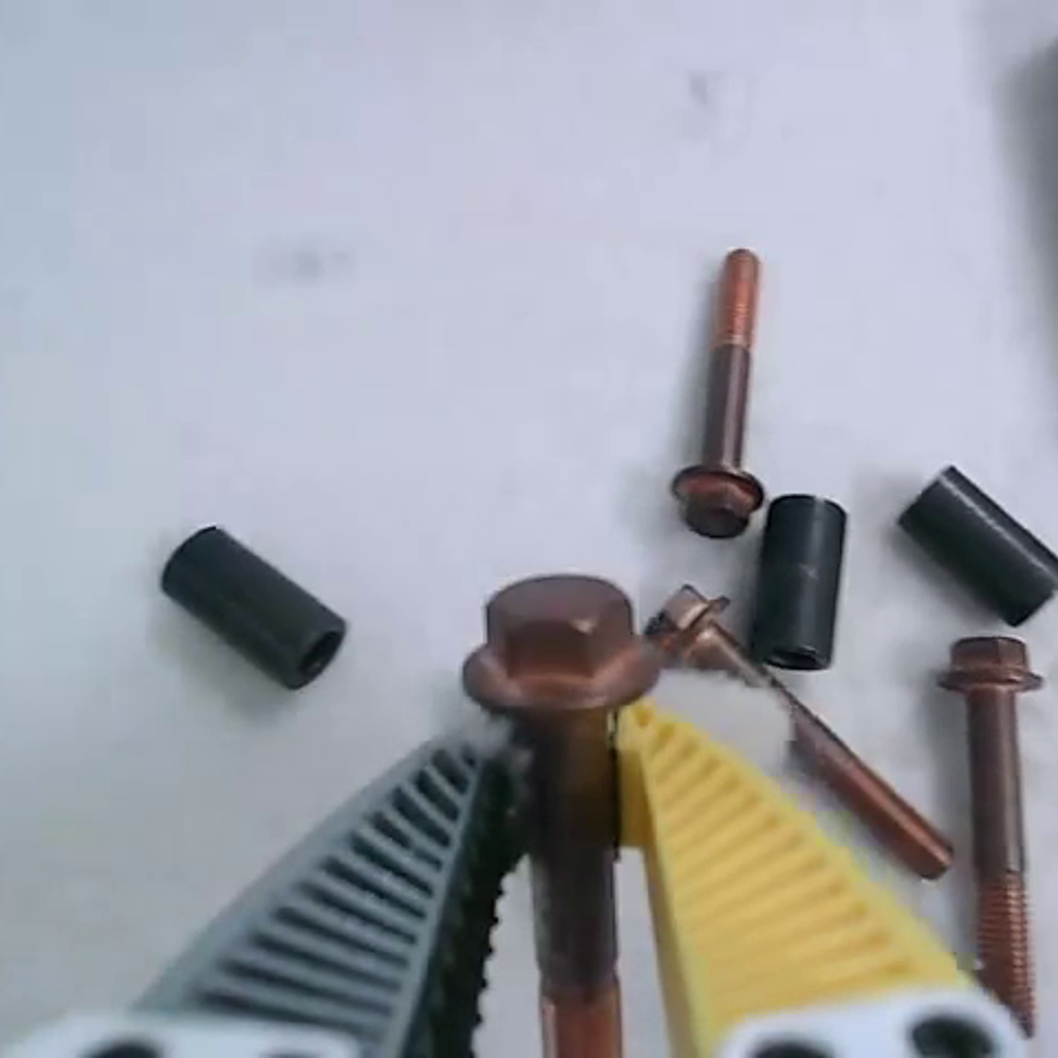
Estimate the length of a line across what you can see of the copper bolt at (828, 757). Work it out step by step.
True size ≈ 7.7 cm
Edges: (670, 599), (942, 872)
Size in the image = √((942 - 670)² + (872 - 599)²) = 385 px
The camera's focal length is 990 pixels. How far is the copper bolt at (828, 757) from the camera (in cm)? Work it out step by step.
Depth = focal length × true size / size in the image = 990 × 7.7 / 385 = 19.8 cm
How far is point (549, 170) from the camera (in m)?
0.270
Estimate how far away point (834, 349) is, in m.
0.254
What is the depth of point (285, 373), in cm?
24.2
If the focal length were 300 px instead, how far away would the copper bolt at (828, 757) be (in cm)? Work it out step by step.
Depth = focal length × true size / size in the image = 300 × 7.7 / 385 = 6.0 cm
